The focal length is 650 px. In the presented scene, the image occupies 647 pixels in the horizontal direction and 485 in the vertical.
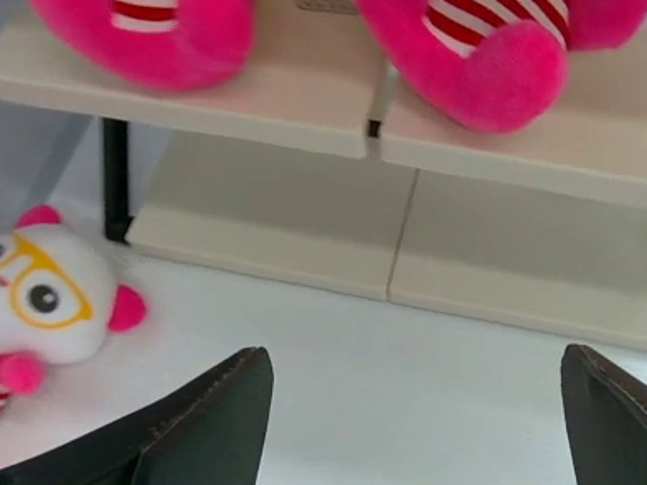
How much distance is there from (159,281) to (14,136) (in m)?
0.196

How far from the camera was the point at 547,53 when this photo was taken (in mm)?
262

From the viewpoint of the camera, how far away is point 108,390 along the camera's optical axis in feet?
1.789

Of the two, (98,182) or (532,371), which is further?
(98,182)

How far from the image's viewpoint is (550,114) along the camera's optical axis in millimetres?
330

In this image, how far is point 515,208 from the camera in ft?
1.758

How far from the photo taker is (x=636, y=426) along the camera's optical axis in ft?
0.297

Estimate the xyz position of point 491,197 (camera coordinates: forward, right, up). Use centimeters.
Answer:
(54.5, 14.4, 3.9)

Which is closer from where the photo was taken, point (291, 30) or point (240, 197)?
point (291, 30)

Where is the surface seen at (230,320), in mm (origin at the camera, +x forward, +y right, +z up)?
(556, -77, -67)

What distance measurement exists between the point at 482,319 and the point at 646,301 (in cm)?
13.1

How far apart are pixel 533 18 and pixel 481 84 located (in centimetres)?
4.0

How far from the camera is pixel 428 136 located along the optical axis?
1.086 feet

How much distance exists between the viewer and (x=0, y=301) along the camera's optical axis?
0.511 meters

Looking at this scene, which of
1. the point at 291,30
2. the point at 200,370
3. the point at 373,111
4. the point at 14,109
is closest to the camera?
the point at 373,111

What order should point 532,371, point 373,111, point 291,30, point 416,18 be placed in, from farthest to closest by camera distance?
point 532,371 > point 291,30 > point 373,111 > point 416,18

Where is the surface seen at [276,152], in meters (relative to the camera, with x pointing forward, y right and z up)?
(0.596, -0.040, 0.080)

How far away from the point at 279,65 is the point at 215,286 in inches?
10.05

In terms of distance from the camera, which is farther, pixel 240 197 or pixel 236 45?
pixel 240 197

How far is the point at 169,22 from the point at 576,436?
0.276 metres

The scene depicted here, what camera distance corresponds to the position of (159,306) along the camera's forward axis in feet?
1.879

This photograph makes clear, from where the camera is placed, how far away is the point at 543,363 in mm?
497

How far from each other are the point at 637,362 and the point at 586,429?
16.53 inches
